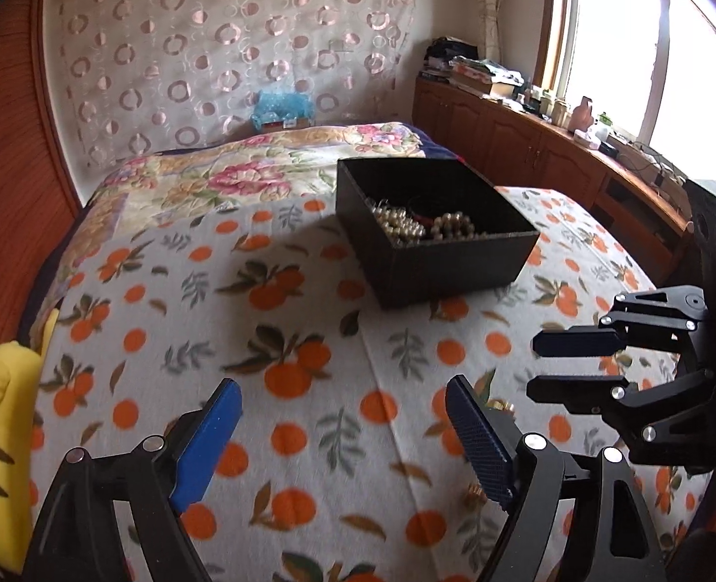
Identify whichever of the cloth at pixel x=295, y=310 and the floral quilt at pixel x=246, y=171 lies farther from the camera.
the floral quilt
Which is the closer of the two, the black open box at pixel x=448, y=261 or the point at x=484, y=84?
the black open box at pixel x=448, y=261
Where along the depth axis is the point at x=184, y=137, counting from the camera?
153 cm
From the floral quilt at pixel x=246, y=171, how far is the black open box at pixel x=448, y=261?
98 cm
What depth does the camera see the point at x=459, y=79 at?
150 cm
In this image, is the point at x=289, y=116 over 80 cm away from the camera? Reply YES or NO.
YES
